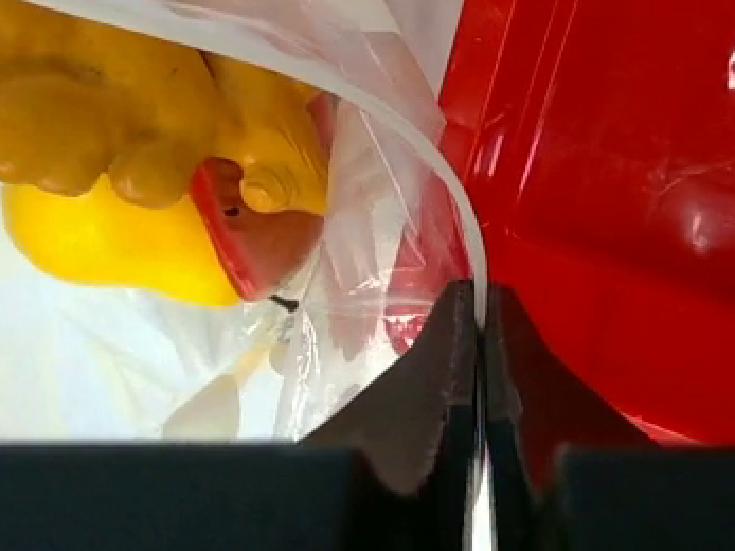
Pixel (608,176) and pixel (208,452) differ in depth, and the closer of them is pixel (208,452).
From the viewpoint of this photo, pixel (70,365) is 0.392 m away.
The distance from the camera to the red watermelon slice seen at (242,225) is 0.265 m.
Checking pixel (721,240) against pixel (147,363), the one with less depth is pixel (721,240).
The actual distance between pixel (147,363) and pixel (642,270) is close to 0.214 m.
The Euclidean distance from the red watermelon slice seen at (242,225) to pixel (608,176) measures 0.121 m.
Of pixel (642,270) and pixel (58,490), the camera is closer to pixel (58,490).
